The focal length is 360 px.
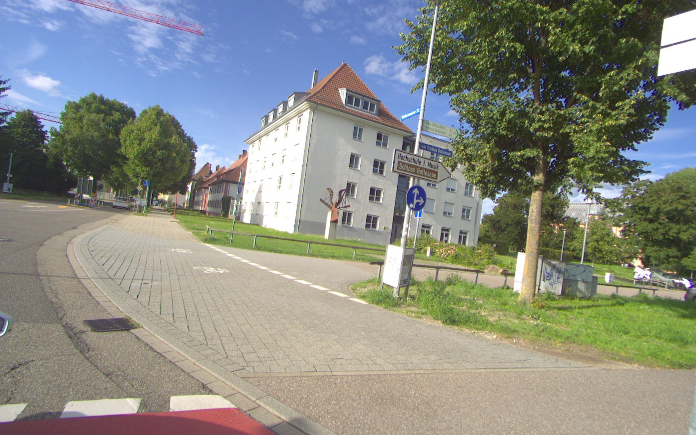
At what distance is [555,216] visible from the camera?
226ft

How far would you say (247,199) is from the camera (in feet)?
166

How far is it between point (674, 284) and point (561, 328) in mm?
42098

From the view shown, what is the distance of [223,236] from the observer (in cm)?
1962

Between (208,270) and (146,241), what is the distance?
6644mm

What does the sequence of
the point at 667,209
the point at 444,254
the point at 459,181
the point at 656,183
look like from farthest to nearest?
the point at 656,183, the point at 667,209, the point at 459,181, the point at 444,254

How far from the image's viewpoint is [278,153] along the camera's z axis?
129 feet

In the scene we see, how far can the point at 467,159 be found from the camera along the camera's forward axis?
10724 millimetres

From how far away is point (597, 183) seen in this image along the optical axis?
8.83 m

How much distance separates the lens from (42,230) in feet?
42.9

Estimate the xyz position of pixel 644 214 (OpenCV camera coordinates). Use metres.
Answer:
(48.18, -2.08, 58.47)

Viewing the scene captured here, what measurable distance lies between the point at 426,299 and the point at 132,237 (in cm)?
1271

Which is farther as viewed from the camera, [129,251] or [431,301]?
[129,251]

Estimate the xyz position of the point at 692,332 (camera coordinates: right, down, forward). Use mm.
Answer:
(7641, 2261, 7979)

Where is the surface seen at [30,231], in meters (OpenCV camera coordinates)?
(-11.06, 0.13, 12.41)

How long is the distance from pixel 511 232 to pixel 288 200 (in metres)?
51.4

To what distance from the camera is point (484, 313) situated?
7.67 metres

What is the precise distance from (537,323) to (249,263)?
8.22 metres

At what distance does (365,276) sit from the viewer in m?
12.8

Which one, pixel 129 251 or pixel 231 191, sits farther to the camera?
pixel 231 191

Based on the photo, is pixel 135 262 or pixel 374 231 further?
pixel 374 231

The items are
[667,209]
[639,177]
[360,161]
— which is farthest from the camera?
[667,209]

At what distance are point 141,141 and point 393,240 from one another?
27571mm
